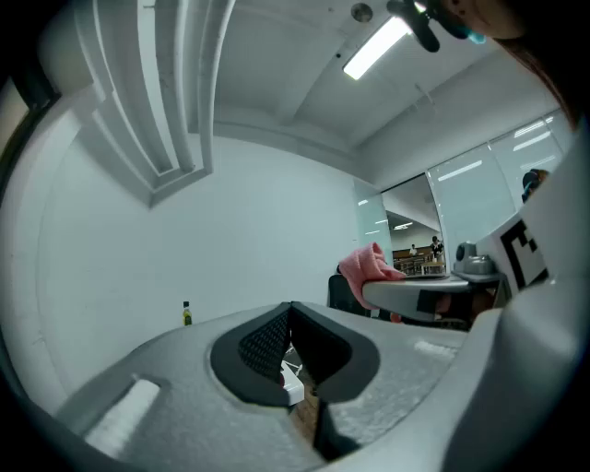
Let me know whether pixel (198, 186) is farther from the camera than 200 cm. Nope.
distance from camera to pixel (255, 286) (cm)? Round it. 118 cm.
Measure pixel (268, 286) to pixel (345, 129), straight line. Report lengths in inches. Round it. 121 in.
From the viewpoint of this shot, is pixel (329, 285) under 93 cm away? Nope.
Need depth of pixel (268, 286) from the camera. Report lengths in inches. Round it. 49 in.
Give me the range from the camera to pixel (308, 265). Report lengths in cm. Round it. 145 cm.
